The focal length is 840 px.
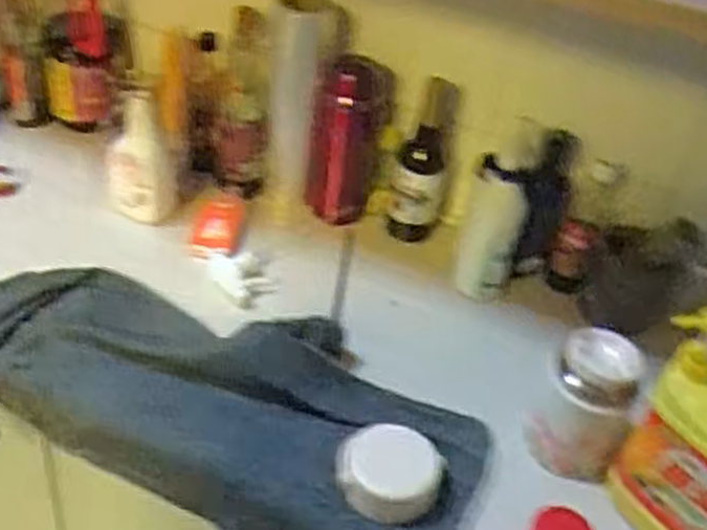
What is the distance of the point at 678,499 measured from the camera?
77.8cm

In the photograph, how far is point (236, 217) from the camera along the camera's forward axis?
110.6 centimetres

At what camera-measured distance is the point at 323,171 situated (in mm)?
1258

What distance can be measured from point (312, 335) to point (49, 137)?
558 mm

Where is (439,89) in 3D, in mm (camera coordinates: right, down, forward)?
(105, -214, 1030)

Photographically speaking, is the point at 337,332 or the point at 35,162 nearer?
the point at 337,332

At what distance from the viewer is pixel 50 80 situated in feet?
3.807

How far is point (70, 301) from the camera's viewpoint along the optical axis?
37.20 inches

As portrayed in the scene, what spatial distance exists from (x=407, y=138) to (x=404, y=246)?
5.81 inches

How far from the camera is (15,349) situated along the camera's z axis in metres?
0.896

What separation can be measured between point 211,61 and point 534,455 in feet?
2.099

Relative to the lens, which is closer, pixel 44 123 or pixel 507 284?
pixel 507 284

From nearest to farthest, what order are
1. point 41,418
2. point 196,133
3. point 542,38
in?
point 41,418 < point 542,38 < point 196,133

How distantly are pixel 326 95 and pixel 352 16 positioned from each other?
4.09 inches

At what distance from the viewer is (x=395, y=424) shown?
2.852 feet

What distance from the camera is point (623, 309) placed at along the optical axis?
1.081 meters

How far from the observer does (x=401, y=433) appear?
0.855m

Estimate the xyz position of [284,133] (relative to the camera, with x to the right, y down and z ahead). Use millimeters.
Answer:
(-100, -189, 1203)

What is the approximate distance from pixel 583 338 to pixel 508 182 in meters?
0.256

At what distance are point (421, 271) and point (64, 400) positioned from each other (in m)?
0.491

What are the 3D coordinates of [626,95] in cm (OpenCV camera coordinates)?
(35.4, -22.0, 110.6)

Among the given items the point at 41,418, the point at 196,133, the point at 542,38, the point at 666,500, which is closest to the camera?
the point at 666,500

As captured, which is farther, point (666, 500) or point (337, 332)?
point (337, 332)
